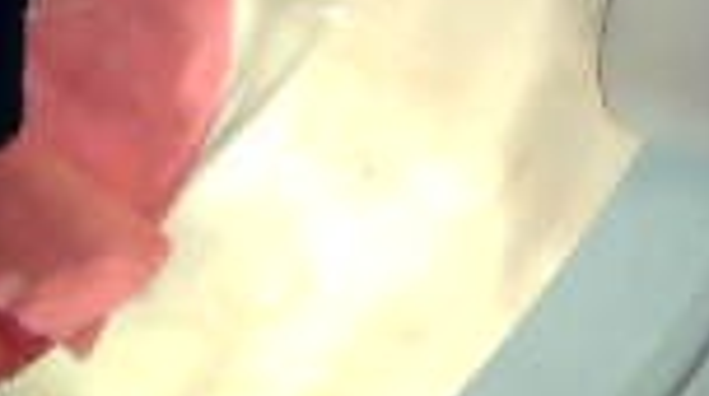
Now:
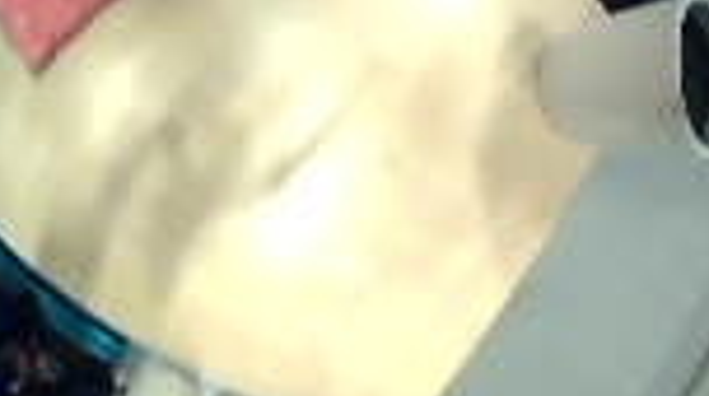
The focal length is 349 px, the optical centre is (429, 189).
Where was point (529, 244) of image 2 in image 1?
[547, 262]
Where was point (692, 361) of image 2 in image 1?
[678, 365]
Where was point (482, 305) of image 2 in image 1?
[481, 341]
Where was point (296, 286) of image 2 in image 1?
[213, 365]
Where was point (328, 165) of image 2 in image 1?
[248, 174]
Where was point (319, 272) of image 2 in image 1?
[248, 344]
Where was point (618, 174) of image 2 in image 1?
hidden
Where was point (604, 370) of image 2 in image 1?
[581, 362]
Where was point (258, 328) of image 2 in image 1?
out of view
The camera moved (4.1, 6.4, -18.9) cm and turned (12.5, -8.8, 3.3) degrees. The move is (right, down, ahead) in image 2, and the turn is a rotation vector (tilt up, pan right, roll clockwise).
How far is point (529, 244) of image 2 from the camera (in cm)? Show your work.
Same point in image 1: (547, 262)
Lens distortion: small
Corrected for the turn = (547, 262) rotated by (-12.5, 8.8, -3.3) degrees = (630, 346)
Disparity in y = 346 - 244 = 102 px
Pixels from centre = 346 - 189 = 157 px
Depth = (focal length × move down - pixels from centre × move ahead) / disparity = (349 × 6.4 - 157 × (-18.9)) / 102 = (2233.6 - (-2967.3)) / 102 = 5200.9 / 102 = 51.0 cm
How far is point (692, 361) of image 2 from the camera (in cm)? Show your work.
Same point in image 1: (678, 365)
Lens distortion: too large to triangulate
Depth by eye ≈ 58.1 cm
